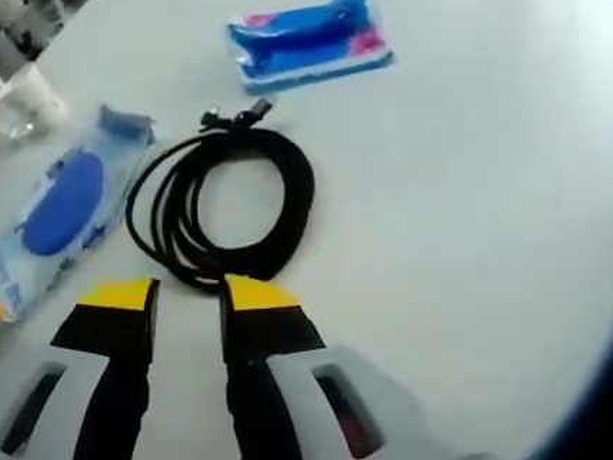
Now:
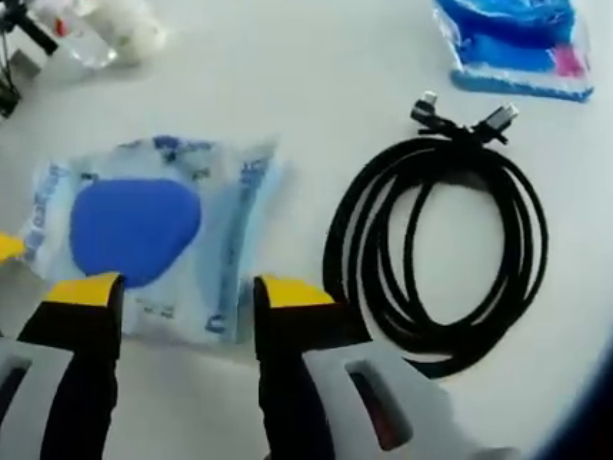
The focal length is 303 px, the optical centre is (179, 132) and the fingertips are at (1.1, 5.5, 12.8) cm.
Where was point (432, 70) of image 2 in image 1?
[232, 90]
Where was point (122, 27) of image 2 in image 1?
[31, 105]
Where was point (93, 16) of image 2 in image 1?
[9, 97]
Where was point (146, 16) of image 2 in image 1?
[49, 94]
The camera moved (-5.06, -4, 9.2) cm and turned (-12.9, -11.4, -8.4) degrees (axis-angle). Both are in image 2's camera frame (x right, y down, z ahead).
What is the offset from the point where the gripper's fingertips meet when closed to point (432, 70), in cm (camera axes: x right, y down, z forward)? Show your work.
Match in image 1: (232, 90)
Lens distortion: too large to triangulate
Estimated depth ~ 13.3 cm
Right of the camera ~ 15.2 cm
Down from the camera ~ -3.7 cm
From the fingertips = (right, down, depth) - fingertips = (15.2, -3.7, 13.3) - (1.1, 5.5, 12.8) = (14.1, -9.2, 0.5) cm
Is that point where the fingertips would close? no
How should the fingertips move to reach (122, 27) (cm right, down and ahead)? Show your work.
Match in image 1: (31, 105)
Lens distortion: too large to triangulate
Estimated depth ~ 27.2 cm
Right of the camera ~ -5.5 cm
Down from the camera ~ -9.9 cm
From the fingertips = (right, down, depth) - fingertips = (-5.5, -9.9, 27.2) - (1.1, 5.5, 12.8) = (-6.6, -15.4, 14.4) cm
Is that point where the fingertips would close? no
